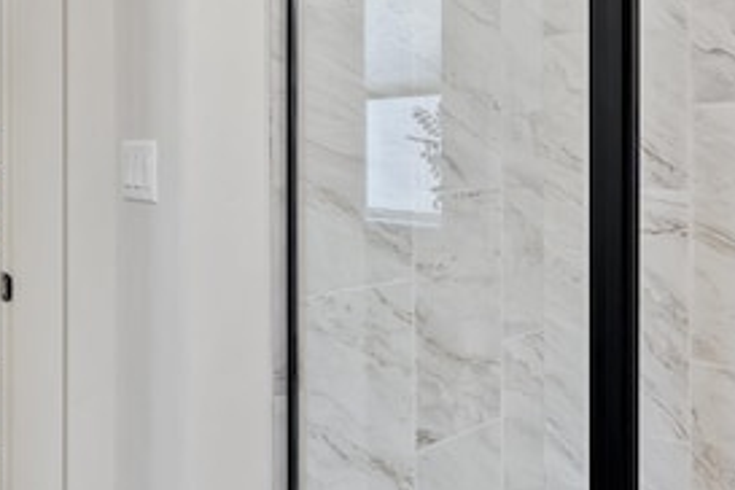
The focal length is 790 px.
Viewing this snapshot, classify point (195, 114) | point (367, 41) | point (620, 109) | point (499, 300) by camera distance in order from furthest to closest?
point (499, 300) → point (367, 41) → point (195, 114) → point (620, 109)

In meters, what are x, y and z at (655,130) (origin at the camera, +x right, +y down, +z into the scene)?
(0.66, -0.26, 1.72)

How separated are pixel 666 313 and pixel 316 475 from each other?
834mm

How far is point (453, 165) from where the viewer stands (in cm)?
185

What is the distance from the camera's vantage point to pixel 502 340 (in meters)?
1.99

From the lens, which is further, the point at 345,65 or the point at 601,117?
the point at 345,65

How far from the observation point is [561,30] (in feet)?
6.14

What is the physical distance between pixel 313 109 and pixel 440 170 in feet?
1.22

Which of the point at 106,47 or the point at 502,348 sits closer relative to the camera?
the point at 106,47

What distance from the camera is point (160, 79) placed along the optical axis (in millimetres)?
1455

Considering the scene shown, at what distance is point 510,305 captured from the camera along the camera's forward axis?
6.51ft

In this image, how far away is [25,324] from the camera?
5.23ft

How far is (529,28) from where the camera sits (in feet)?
6.21

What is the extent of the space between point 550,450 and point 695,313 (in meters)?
0.56

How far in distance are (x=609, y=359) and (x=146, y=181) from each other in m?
0.92

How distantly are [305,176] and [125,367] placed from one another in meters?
0.50

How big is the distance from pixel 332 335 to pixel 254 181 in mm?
387

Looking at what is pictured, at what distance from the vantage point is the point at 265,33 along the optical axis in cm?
147

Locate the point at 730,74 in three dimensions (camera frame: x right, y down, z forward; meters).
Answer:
(0.78, -0.36, 1.57)

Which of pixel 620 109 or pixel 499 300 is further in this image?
pixel 499 300

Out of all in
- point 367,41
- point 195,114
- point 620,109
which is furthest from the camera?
point 367,41

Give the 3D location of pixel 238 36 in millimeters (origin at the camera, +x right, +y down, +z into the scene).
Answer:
(-229, -382, 1435)

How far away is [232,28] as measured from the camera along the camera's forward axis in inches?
56.2
